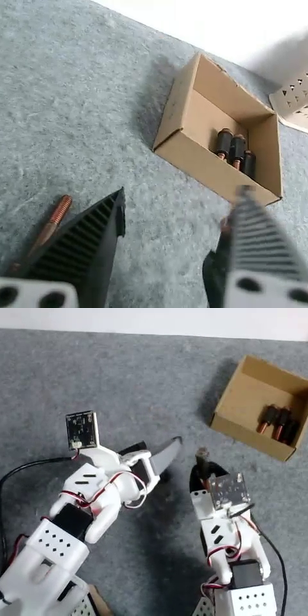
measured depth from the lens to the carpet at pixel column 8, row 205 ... 213 millimeters
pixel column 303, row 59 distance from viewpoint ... 572 millimeters
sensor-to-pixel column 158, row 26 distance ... 448 millimeters
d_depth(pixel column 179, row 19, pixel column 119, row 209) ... 325 millimeters
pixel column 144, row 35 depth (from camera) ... 418 millimeters
